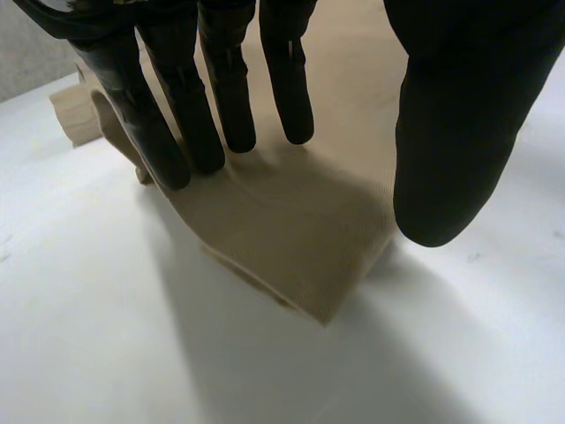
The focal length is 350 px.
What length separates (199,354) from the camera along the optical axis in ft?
0.75

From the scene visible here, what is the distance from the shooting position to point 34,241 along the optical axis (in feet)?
1.08

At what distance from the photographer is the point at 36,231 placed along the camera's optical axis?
0.34 metres

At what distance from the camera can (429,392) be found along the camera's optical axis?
18.6 centimetres

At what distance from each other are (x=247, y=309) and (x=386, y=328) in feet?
0.31

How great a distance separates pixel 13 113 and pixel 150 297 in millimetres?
535

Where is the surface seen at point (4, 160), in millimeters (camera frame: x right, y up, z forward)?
(-382, 75, 471)

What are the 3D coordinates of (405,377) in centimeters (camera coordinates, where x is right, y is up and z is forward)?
(6.9, -9.2, 19.4)

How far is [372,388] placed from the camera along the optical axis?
19.3cm

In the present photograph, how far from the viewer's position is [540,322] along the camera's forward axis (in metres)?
0.20

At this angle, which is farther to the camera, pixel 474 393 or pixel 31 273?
pixel 31 273

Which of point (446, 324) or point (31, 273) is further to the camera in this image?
point (31, 273)

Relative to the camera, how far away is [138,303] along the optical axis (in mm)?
266

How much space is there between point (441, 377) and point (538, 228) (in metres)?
0.14

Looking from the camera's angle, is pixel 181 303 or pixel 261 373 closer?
pixel 261 373

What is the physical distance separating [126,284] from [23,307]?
0.09m

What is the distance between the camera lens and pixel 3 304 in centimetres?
28.5

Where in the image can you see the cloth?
(291, 230)
